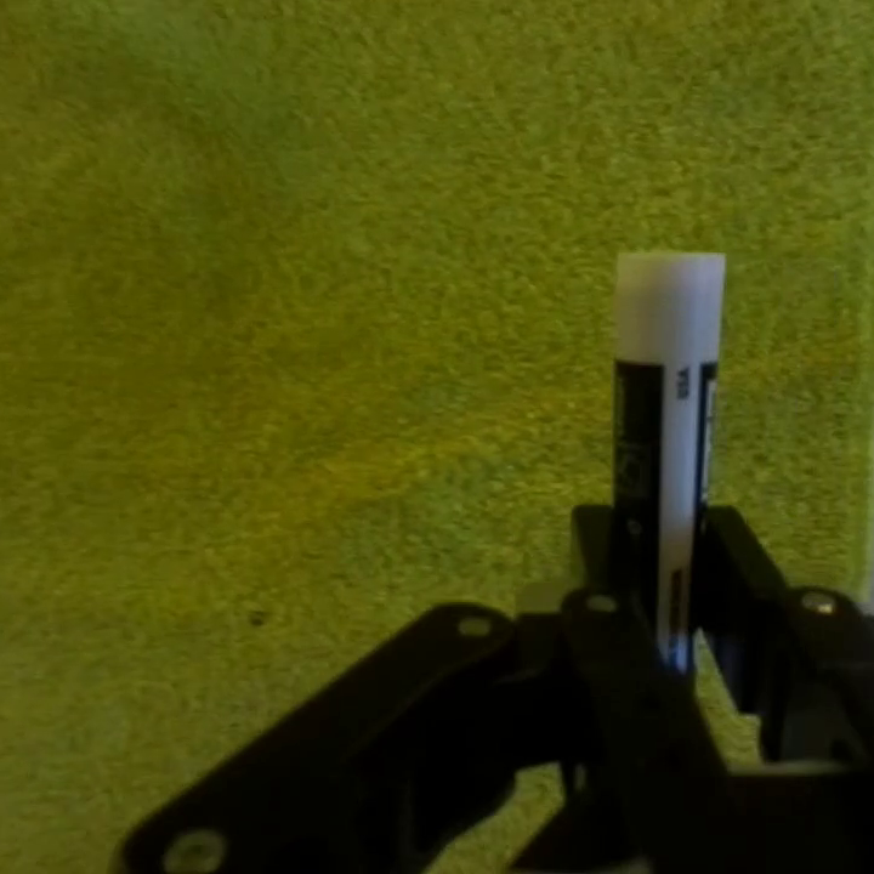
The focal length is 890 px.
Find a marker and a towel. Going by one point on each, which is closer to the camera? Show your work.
Marker: pixel (669, 281), depth ≈ 14.3 cm
Towel: pixel (168, 256), depth ≈ 22.0 cm
Depths: 14.3 < 22.0
Closer to the camera: marker
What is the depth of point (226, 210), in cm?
21.7
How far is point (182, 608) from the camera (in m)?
0.237
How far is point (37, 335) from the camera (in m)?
0.228
